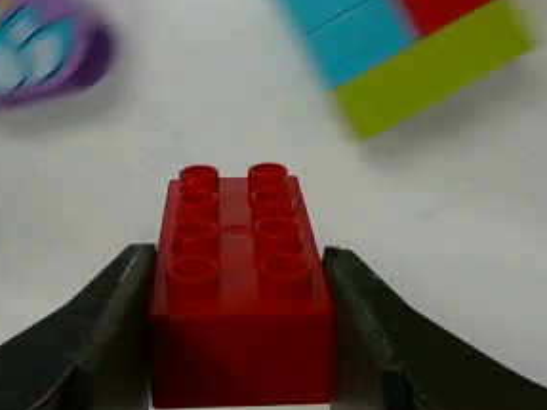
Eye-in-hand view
If this photo were mirrored side-to-side, on which side of centre would the lime brick at (485, 39) be: left or right?

Left.

Which way should the camera pan to bring the lime brick at (485, 39) to the centre of the view, left or right?

Right.

